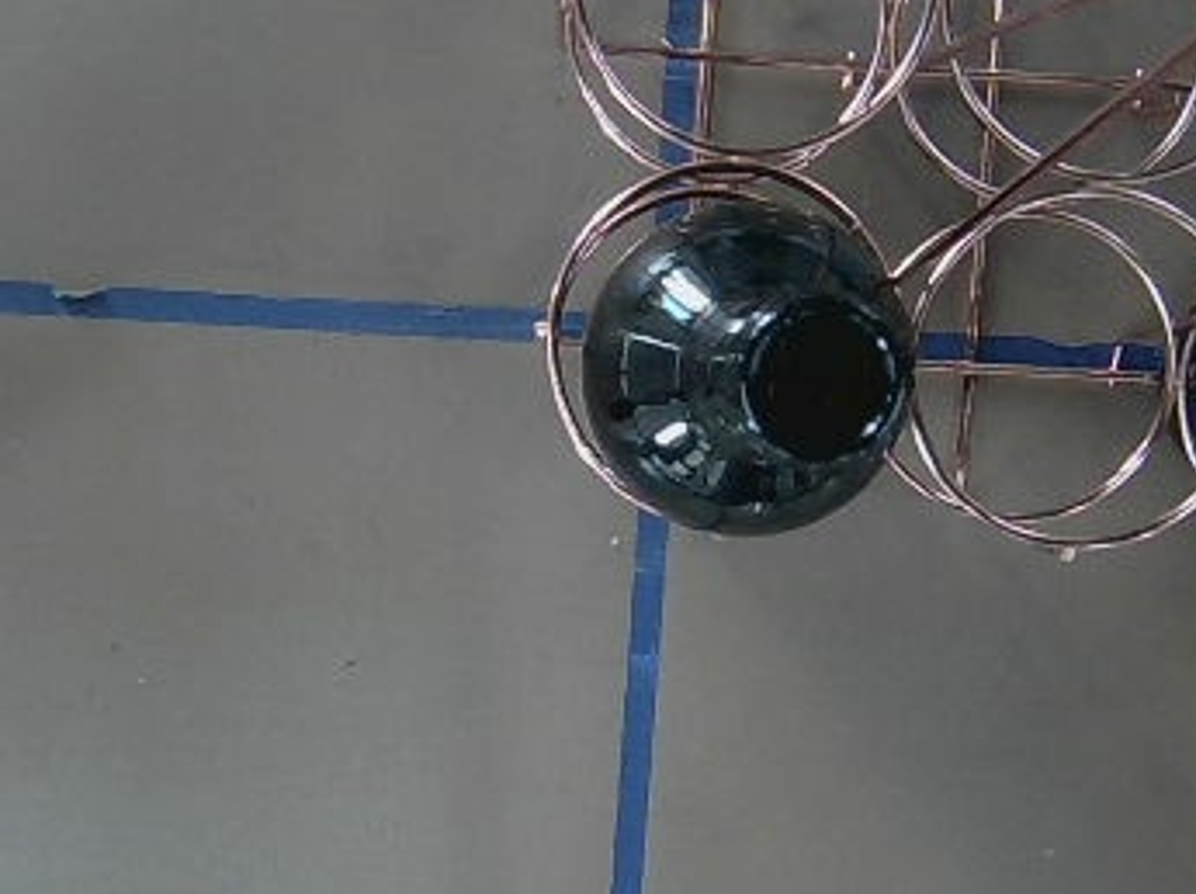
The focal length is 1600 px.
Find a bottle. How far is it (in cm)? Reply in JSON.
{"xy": [743, 334], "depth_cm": 25.5}
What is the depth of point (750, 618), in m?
0.508
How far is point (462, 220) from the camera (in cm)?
49.3
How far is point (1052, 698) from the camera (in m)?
0.511
